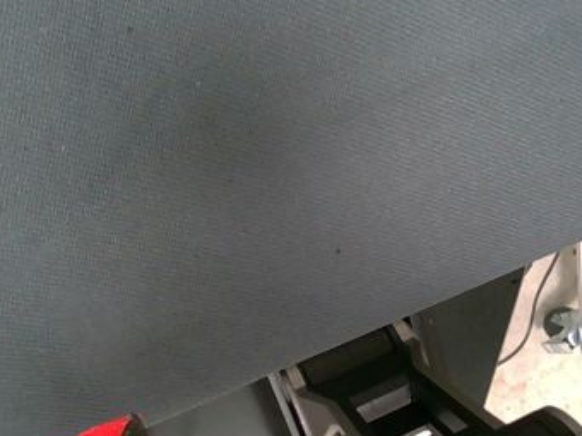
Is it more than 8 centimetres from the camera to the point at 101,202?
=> Yep
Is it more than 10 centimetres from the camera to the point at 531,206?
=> Yep
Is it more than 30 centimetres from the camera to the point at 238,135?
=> Nope
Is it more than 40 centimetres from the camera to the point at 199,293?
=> Nope
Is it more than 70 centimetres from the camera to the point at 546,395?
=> Yep
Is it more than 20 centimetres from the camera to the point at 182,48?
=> Nope
